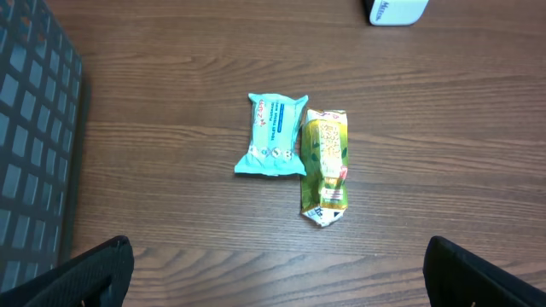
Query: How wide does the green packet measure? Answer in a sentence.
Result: A gripper closing on the green packet needs an opening of about 2.0 inches.
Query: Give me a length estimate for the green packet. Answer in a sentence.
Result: The overall length of the green packet works out to 5.5 inches.
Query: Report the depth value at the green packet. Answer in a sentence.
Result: The camera's distance to the green packet comes out to 12.6 inches.
